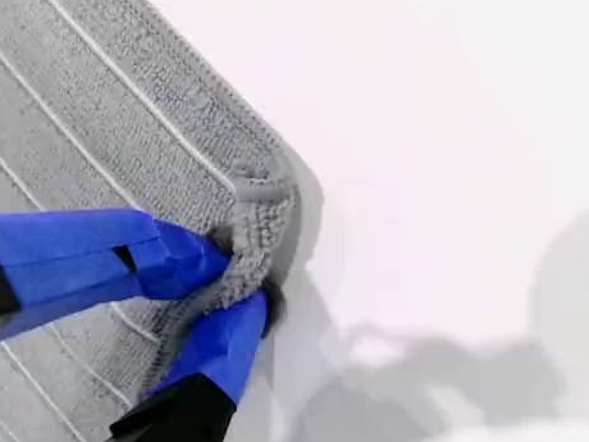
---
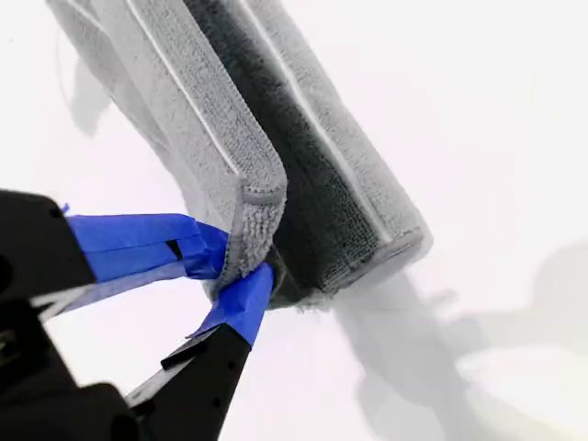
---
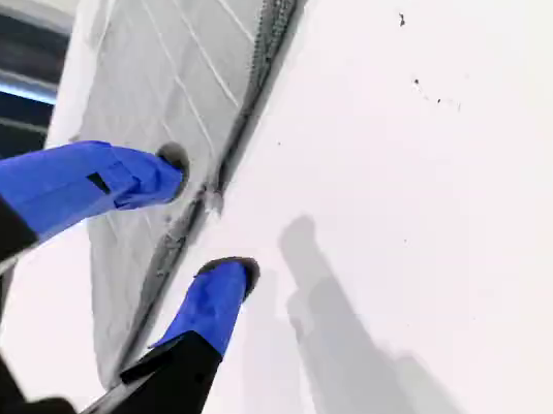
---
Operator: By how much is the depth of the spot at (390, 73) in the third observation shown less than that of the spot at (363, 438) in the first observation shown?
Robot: 1 inch
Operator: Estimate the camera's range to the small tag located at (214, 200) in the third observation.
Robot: 8 inches
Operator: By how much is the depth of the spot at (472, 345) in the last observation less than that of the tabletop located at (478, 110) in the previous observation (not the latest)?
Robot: 3 inches
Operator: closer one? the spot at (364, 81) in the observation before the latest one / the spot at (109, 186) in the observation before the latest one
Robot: The spot at (364, 81) in the observation before the latest one
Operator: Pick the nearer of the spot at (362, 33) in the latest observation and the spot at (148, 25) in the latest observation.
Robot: The spot at (362, 33) in the latest observation
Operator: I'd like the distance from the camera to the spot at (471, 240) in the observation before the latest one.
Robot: 7 inches
